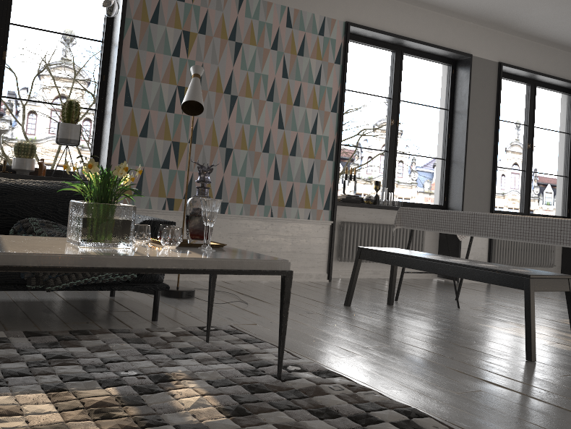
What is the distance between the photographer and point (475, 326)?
4.52 meters

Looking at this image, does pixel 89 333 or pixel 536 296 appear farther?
pixel 536 296

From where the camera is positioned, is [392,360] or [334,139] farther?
[334,139]

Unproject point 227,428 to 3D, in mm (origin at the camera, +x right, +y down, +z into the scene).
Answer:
(-184, 671, 2084)

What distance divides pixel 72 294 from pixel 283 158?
2.46 m

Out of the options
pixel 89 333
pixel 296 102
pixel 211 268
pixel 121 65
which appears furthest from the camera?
pixel 296 102

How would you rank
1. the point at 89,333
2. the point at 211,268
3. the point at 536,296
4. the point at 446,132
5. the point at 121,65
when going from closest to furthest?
the point at 211,268
the point at 89,333
the point at 121,65
the point at 536,296
the point at 446,132

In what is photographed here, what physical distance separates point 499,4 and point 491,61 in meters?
1.03

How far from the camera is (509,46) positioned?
7.69 meters

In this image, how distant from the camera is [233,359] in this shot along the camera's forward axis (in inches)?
118

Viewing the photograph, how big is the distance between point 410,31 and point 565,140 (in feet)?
10.9

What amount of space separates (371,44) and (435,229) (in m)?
2.66

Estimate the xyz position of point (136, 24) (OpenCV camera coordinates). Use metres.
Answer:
(-1.26, -1.59, 5.25)

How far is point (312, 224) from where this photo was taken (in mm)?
6306

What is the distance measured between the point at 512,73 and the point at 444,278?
2.73m

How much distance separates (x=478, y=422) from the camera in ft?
7.99

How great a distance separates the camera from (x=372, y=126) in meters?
46.1

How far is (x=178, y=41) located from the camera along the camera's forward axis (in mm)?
5458

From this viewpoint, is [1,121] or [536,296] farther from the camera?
[1,121]

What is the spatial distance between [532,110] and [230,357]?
6.60m

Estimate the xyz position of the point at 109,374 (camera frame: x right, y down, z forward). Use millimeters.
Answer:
(-691, 623, 2563)

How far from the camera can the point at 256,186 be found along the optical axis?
5957mm

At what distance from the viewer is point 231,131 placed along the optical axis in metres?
5.78
